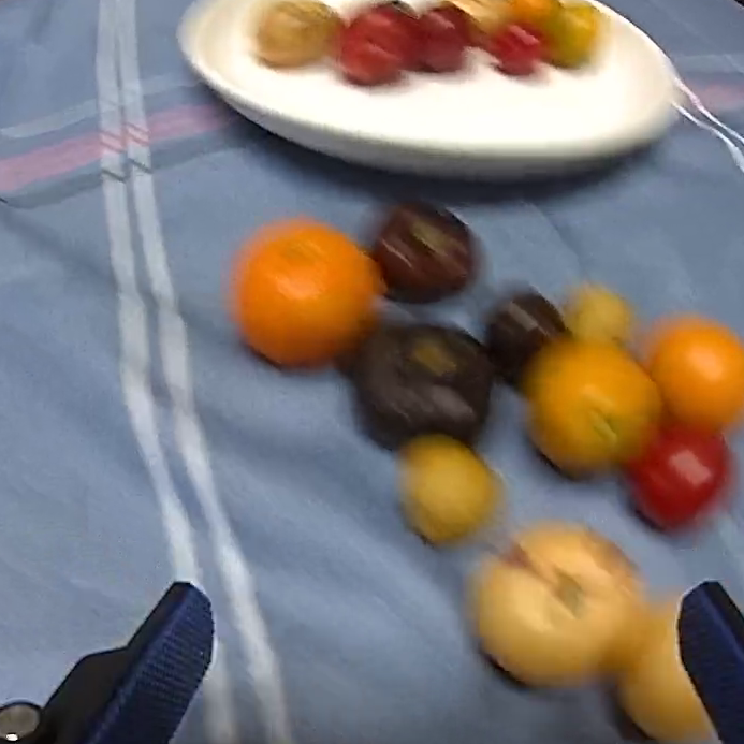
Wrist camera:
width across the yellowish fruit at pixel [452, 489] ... 0.03 metres
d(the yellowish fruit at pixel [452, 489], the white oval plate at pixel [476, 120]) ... 0.21 metres
